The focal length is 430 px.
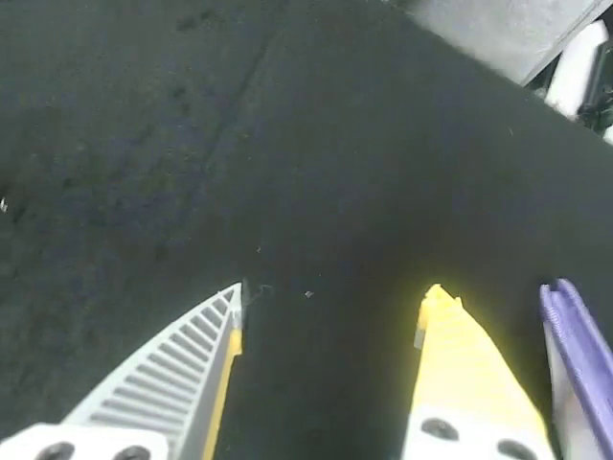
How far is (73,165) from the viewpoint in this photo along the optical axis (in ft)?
0.827

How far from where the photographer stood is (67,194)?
0.250 meters

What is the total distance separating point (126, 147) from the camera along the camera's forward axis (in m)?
0.257

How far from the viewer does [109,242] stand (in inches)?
9.90

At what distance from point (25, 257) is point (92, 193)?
0.165ft

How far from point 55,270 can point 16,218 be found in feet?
0.118

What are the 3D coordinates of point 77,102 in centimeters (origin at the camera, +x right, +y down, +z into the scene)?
(-12.8, -7.1, 25.6)

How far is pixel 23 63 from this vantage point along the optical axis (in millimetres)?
253

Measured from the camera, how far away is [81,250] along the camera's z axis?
24.9cm

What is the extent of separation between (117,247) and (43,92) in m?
0.100

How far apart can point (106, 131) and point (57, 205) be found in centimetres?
5.1

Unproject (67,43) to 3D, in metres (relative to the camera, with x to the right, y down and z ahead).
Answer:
(-0.135, -0.107, 0.258)

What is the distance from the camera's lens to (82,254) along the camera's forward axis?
0.817ft

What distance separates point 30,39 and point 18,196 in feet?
0.304

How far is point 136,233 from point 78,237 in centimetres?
3.2

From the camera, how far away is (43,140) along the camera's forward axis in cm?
25.1

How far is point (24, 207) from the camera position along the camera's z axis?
0.808 ft

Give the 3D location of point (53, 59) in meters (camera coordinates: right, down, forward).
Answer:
(-0.142, -0.096, 0.256)
